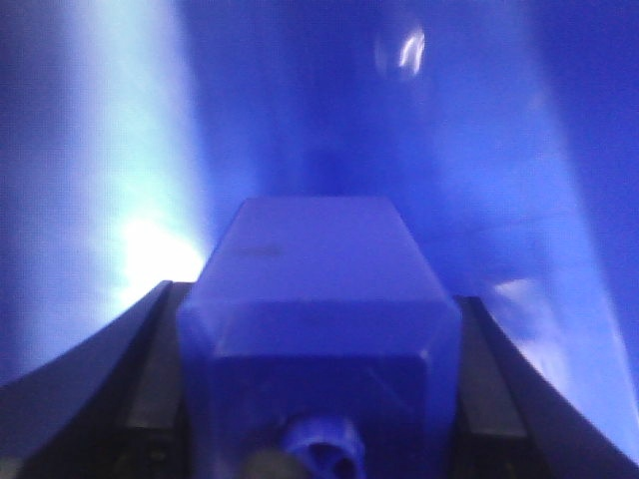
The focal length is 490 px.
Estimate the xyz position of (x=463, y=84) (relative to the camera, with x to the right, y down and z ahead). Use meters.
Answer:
(0.082, -0.071, 0.258)

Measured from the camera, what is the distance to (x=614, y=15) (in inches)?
8.60

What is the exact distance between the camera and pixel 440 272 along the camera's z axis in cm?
24.0

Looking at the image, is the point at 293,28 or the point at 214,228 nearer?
the point at 214,228

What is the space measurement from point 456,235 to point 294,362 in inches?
7.44

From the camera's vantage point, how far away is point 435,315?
0.073 metres

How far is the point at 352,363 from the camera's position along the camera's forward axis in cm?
7.1

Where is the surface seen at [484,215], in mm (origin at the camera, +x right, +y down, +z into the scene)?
(88, -2, 245)

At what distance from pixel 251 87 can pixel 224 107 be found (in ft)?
0.057

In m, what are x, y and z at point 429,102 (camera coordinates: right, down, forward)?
(0.064, -0.061, 0.256)

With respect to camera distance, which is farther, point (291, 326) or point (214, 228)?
point (214, 228)

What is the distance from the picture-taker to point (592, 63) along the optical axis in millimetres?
232

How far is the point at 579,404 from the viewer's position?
0.228 meters

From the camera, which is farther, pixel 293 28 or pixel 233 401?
pixel 293 28

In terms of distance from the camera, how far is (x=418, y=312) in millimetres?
73

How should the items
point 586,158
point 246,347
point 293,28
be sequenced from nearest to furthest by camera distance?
point 246,347 < point 586,158 < point 293,28

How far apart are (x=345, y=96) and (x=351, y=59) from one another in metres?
0.021

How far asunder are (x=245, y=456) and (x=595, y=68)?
0.775ft

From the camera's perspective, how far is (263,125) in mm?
251

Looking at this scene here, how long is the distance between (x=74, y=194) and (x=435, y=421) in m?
0.219

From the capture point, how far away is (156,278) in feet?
0.775

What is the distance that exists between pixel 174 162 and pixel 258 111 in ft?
0.162

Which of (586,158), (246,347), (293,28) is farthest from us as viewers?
(293,28)
